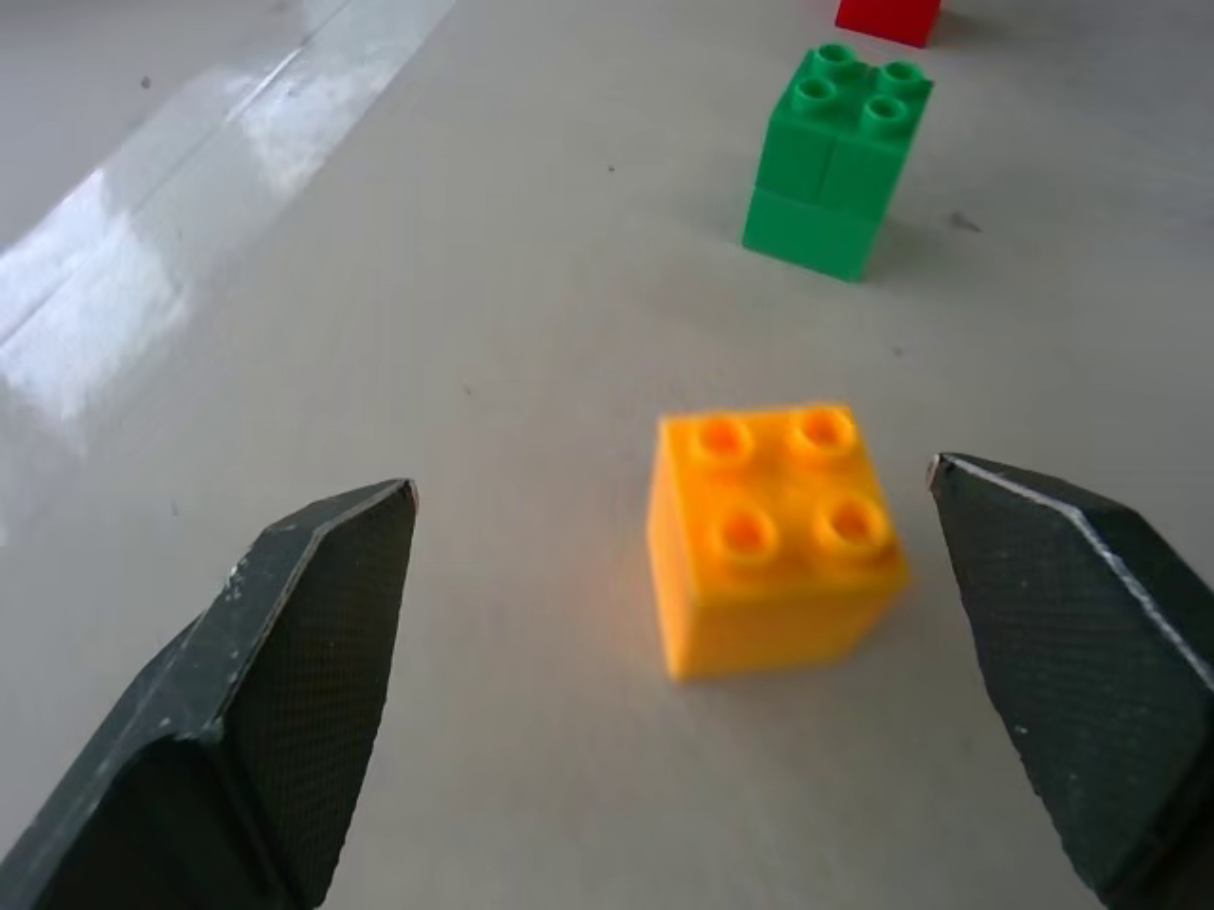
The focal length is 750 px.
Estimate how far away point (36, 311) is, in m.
0.171
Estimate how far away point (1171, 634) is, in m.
0.061
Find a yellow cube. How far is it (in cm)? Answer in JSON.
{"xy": [778, 560], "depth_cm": 10.5}
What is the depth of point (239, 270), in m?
0.179
